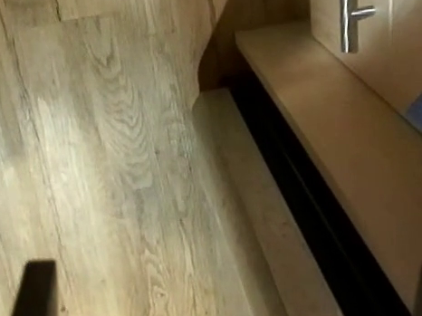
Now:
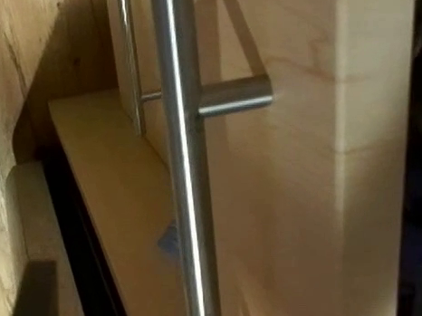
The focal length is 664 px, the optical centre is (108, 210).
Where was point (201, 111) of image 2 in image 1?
out of view
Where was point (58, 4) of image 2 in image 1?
out of view
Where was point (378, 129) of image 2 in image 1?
out of view
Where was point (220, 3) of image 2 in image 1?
out of view
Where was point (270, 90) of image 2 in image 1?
out of view
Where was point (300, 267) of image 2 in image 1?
out of view
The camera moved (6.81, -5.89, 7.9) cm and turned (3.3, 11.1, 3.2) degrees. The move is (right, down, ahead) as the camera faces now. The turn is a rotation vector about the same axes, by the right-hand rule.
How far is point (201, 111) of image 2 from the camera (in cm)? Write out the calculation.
Match in image 1: out of view, so can't triangulate
Depth ≈ 19.1 cm
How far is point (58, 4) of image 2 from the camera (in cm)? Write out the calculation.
Match in image 1: out of view, so can't triangulate
Depth ≈ 92.2 cm
